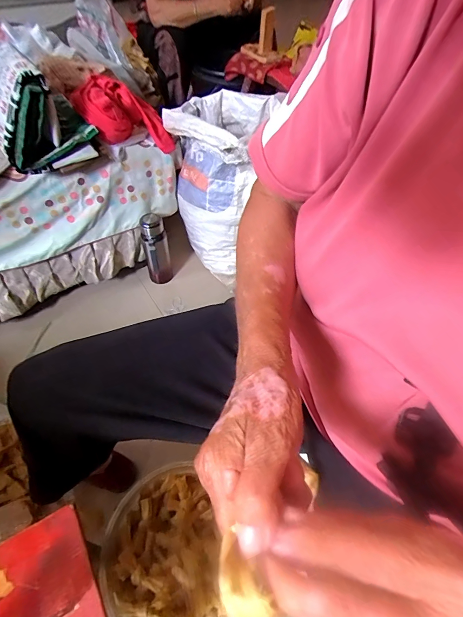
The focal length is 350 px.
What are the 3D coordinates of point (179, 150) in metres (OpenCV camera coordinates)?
(-0.142, -0.430, 0.952)

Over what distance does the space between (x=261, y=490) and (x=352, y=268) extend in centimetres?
16.5

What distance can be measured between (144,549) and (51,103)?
81.3 centimetres

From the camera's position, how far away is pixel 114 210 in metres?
0.93

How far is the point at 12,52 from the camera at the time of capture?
684 millimetres

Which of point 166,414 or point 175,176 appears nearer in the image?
point 166,414

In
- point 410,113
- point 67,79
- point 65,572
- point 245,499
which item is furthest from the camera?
point 67,79

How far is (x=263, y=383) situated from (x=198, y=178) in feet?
2.75

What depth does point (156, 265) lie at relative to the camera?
1.05 meters

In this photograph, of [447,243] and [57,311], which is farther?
[57,311]

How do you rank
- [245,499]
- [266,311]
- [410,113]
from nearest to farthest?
[245,499] → [410,113] → [266,311]

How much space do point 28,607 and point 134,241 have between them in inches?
34.27

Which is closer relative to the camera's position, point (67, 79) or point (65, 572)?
point (65, 572)

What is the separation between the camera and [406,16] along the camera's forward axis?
0.636 feet

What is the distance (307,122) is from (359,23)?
0.07 m

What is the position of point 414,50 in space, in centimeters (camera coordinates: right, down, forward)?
(10.3, -14.6, 19.8)

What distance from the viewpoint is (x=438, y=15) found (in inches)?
7.29

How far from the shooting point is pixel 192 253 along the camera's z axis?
46.16 inches

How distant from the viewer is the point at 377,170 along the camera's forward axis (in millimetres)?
232

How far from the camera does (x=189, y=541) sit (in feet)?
1.67

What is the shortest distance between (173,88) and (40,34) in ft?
1.54

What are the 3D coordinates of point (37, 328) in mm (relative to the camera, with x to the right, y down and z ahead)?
(-555, 58, 1001)

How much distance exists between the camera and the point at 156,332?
1.401 ft
